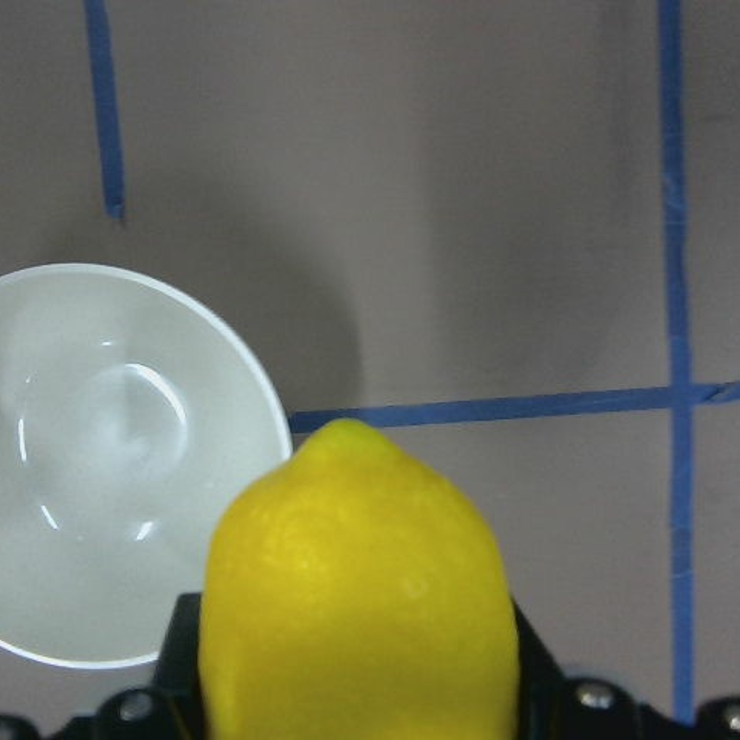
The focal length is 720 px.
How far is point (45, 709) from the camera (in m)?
0.35
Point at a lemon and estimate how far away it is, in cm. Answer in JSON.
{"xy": [358, 612], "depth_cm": 12.0}
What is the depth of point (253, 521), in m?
0.14
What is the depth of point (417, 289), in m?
0.32
